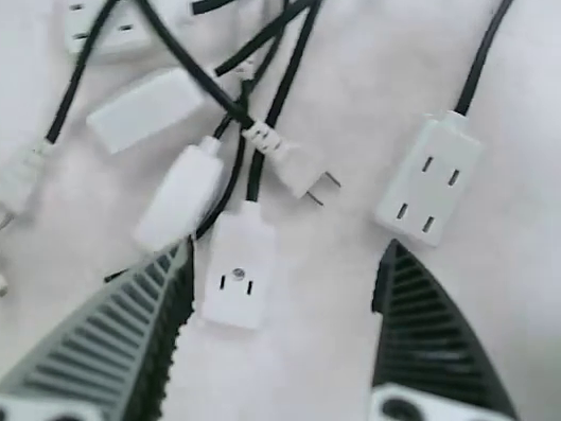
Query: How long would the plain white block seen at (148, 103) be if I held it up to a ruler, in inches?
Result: ~1.7 in
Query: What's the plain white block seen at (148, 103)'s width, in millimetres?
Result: ~21 mm
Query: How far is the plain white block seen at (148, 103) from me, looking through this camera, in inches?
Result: ~7.1 in
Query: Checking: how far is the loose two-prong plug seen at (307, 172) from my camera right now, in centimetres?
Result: ~19.5 cm
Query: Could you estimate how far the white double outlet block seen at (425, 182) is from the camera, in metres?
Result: ~0.196 m
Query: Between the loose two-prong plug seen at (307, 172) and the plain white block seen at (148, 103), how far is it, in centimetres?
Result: ~6.9 cm
